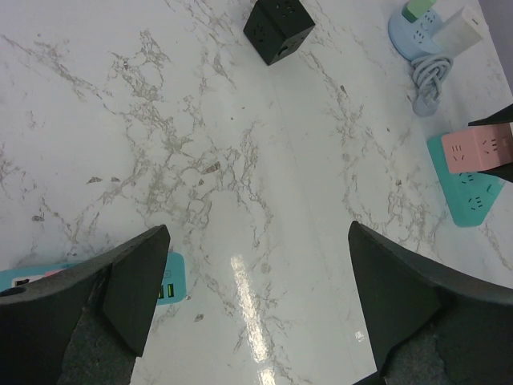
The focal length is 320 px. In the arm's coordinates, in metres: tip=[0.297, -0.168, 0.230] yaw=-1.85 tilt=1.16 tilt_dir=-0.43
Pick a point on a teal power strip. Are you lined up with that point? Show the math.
Teal power strip: pixel (173, 290)
Spot straight below the gripper: (194, 257)
Offset right in the picture: about -0.024 m
Offset up in the picture: about -0.034 m
Picture right, in the arm's axes = (cos(yaw), sin(yaw)) = (cos(-1.85), sin(-1.85)) = (-0.276, -0.961)
Picture up, in the arm's axes = (-sin(yaw), cos(yaw)) = (0.961, -0.276)
Move = offset right * picture right + offset up * picture up = -0.024 * (-0.276, -0.961) + (-0.034) * (0.961, -0.276) = (-0.026, 0.032) m
Goal = tip + move = (0.297, -0.168) + (-0.026, 0.032) = (0.271, -0.136) m
Length of the move = sqrt((-0.026)^2 + 0.032^2) = 0.041 m
Lined up (within 0.02 m)? 0.041 >= 0.02, so no
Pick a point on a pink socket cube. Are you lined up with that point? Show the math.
Pink socket cube: pixel (479, 147)
Spot straight below the gripper: (194, 257)
Offset right in the picture: about 0.350 m
Offset up in the picture: about 0.142 m
Picture right, in the arm's axes = (cos(yaw), sin(yaw)) = (cos(-1.85), sin(-1.85)) = (-0.276, -0.961)
Picture up, in the arm's axes = (-sin(yaw), cos(yaw)) = (0.961, -0.276)
Move = offset right * picture right + offset up * picture up = 0.350 * (-0.276, -0.961) + 0.142 * (0.961, -0.276) = (0.040, -0.376) m
Goal = tip + move = (0.297, -0.168) + (0.040, -0.376) = (0.337, -0.544) m
Length of the move = sqrt(0.040^2 + (-0.376)^2) = 0.378 m
Lined up (within 0.02 m)? 0.378 >= 0.02, so no
